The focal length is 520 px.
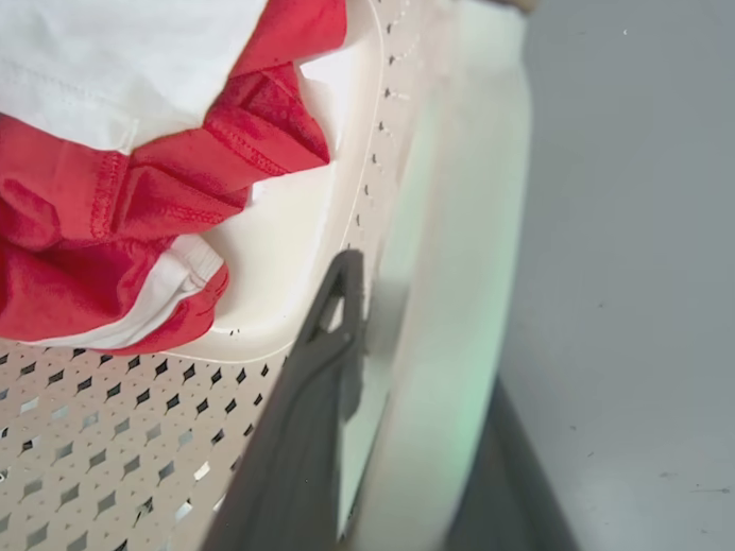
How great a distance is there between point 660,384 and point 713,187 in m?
0.182

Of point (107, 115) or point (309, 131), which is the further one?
point (309, 131)

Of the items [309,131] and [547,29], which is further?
[547,29]

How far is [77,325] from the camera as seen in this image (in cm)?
19.2

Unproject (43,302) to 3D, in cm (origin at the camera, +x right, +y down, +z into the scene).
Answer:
(-11.3, 0.9, 18.5)

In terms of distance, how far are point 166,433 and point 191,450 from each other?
0.013 meters

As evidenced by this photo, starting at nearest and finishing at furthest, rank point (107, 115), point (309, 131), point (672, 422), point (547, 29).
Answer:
point (107, 115)
point (309, 131)
point (547, 29)
point (672, 422)

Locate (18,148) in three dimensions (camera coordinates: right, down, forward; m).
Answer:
(-0.114, -0.042, 0.170)

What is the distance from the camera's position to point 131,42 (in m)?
0.167

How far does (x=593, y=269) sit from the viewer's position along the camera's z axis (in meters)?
0.452

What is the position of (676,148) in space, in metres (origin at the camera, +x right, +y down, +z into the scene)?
(0.252, -0.104, 0.417)

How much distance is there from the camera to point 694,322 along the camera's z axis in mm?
460

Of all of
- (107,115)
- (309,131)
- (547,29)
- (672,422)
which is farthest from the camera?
(672,422)

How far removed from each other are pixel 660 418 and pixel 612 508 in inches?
4.16

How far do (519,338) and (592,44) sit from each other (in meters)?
0.252

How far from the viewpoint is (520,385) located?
0.487 metres

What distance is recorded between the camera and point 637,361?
1.557ft

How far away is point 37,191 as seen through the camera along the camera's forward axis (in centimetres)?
17.1

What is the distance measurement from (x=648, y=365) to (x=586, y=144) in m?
0.209

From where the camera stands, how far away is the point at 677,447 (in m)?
0.497

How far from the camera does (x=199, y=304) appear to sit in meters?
0.219

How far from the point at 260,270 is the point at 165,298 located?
0.168 ft
